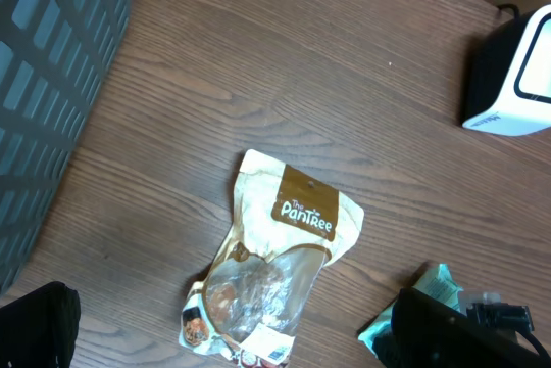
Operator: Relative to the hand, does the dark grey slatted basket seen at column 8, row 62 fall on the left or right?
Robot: Left!
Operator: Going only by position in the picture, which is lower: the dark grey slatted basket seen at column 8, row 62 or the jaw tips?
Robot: The jaw tips are lower in the picture.
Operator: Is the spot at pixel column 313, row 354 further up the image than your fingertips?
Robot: No.
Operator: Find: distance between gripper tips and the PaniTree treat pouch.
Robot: 9.6 inches from the fingertips.
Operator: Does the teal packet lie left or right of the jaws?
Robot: My answer: right.
